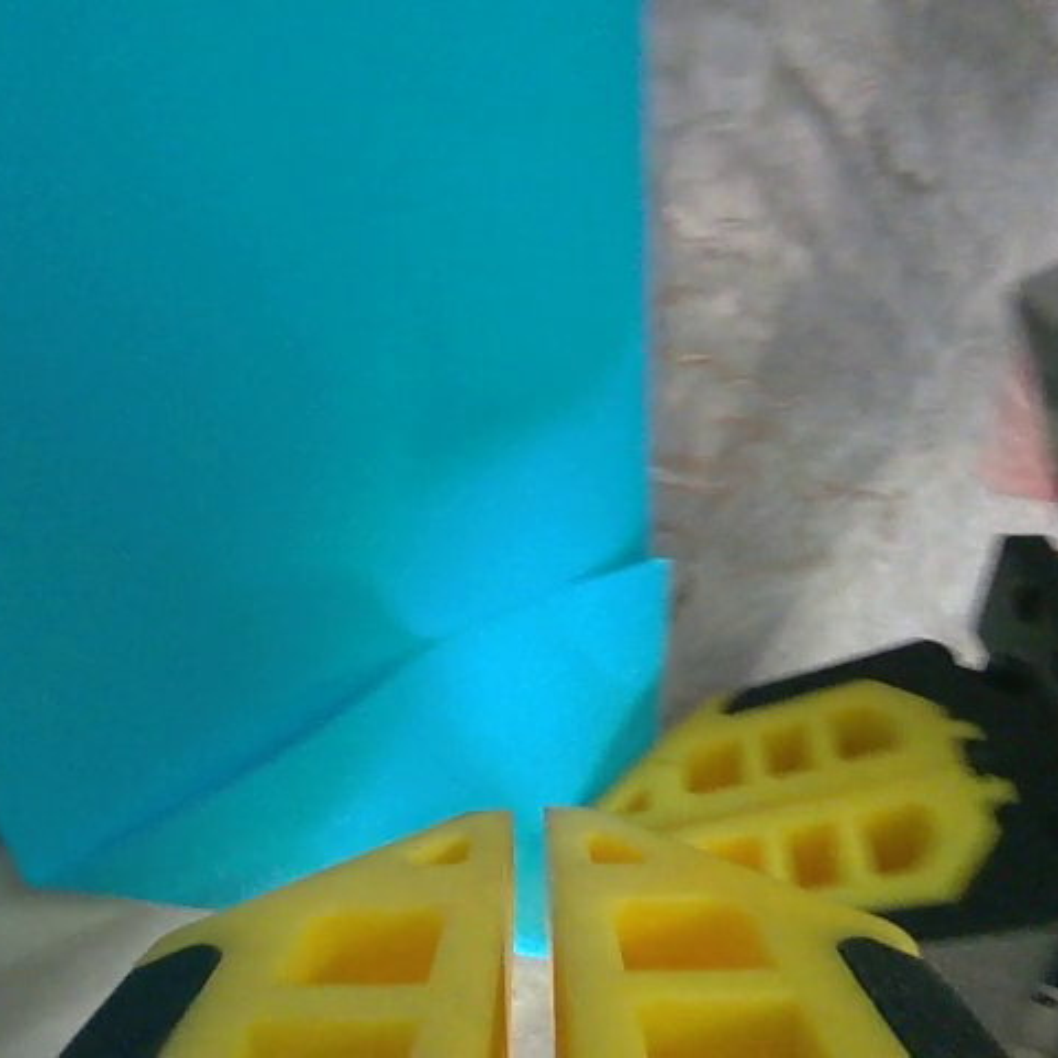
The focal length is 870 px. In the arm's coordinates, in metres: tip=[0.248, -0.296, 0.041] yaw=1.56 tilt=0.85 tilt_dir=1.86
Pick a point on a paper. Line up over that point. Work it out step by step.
Paper: pixel (236, 331)
Spot straight below the gripper: (378, 776)
Offset right in the picture ~ -0.016 m
Offset up in the picture ~ 0.055 m
Picture right, in the arm's axes = (cos(yaw), sin(yaw)) = (cos(1.56), sin(1.56)) = (0.011, 1.000)
Picture up, in the arm's axes = (-sin(yaw), cos(yaw)) = (-1.000, 0.011)
Move = offset right * picture right + offset up * picture up = -0.016 * (0.011, 1.000) + 0.055 * (-1.000, 0.011) = (-0.055, -0.015) m
Goal = tip + move = (0.248, -0.296) + (-0.055, -0.015) = (0.193, -0.311) m
Distance to move = sqrt((-0.055)**2 + (-0.015)**2) = 0.057 m
Lined up to begin with (within 0.02 m)? 0.057 >= 0.02, so no
